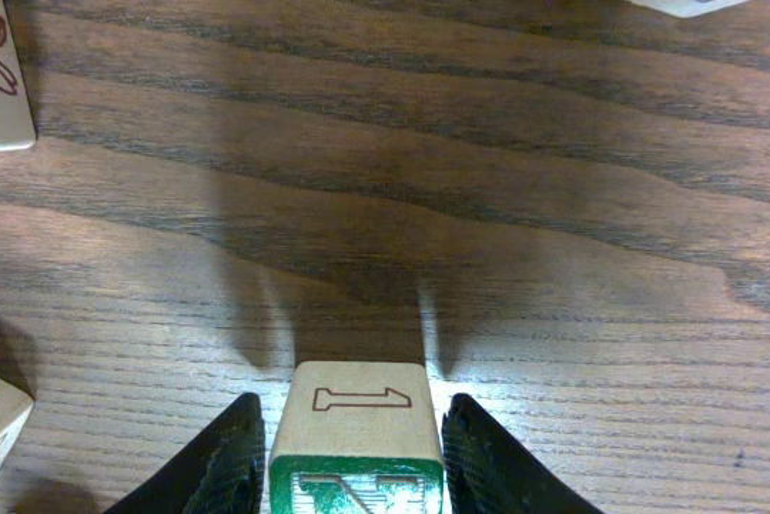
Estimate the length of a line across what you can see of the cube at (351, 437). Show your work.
True size: about 2.8 cm
Edges: (277, 437), (438, 437)
Size in pixels = 438 - 277 = 161 px
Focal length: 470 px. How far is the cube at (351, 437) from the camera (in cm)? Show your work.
Distance = focal length * true size / size in pixels = 470 * 2.8 / 161 = 8.2 cm
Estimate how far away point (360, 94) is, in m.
0.088
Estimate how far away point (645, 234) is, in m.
0.093
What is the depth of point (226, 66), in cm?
8.7
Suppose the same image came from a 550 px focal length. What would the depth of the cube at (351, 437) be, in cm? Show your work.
Distance = focal length * true size / size in pixels = 550 * 2.8 / 161 = 9.6 cm
